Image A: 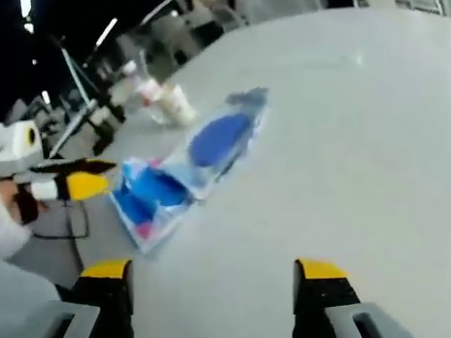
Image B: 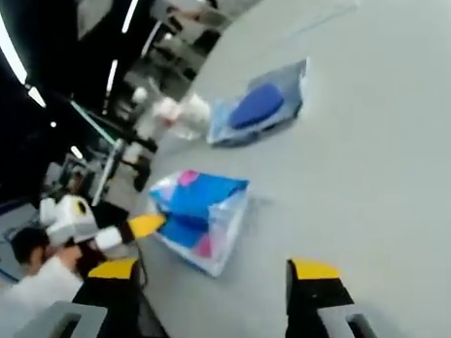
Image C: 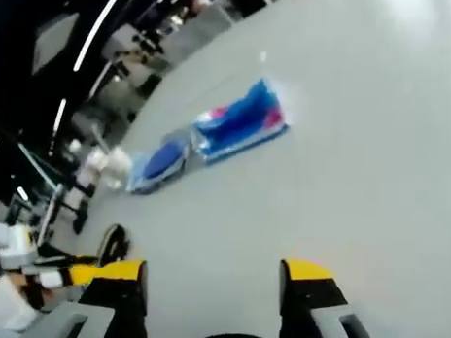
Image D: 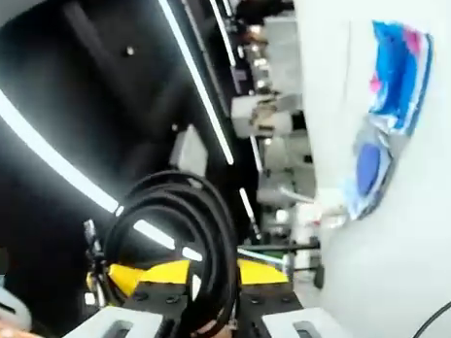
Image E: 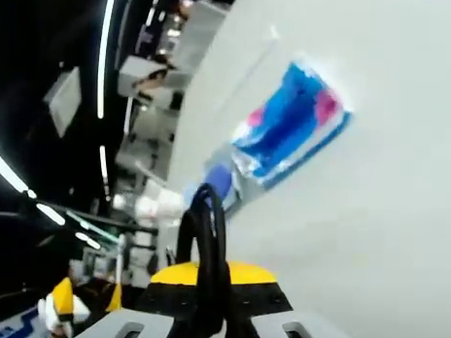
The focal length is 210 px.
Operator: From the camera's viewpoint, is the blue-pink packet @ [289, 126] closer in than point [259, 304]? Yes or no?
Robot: No.
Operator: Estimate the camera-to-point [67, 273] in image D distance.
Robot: About 1.700 metres from the camera.
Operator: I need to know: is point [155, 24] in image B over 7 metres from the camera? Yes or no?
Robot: No.
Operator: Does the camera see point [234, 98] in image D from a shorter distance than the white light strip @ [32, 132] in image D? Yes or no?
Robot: No.
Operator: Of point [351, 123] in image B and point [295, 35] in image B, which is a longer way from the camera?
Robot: Point [295, 35] in image B is further.
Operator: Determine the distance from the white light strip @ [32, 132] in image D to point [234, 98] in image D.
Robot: Best guess: 3.997 metres.
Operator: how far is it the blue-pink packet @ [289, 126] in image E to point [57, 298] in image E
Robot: 0.295 metres
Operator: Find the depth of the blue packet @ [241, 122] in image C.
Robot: Looks like 0.267 metres.
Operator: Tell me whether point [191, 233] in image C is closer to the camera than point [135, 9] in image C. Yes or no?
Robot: Yes.
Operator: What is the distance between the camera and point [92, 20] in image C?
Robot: Roughly 2.631 metres.
